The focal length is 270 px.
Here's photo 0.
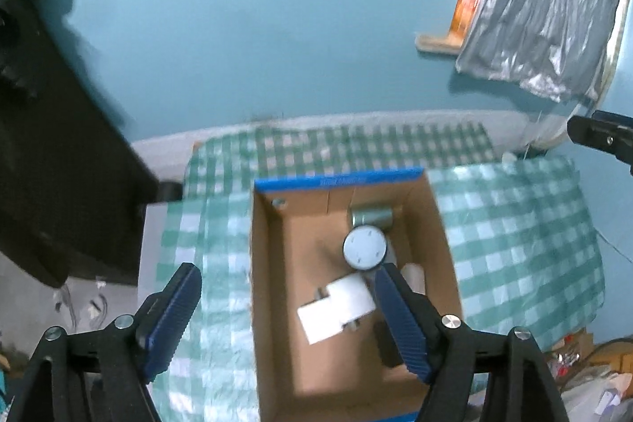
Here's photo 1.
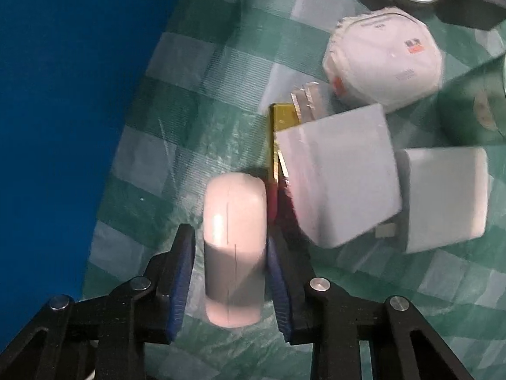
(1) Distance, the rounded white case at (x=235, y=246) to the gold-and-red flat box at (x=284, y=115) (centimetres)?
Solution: 5.8 cm
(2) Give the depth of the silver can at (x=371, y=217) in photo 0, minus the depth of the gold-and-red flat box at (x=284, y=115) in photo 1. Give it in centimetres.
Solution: 26.0 cm
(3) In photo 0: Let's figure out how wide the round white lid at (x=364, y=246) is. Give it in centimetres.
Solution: 6.1 cm
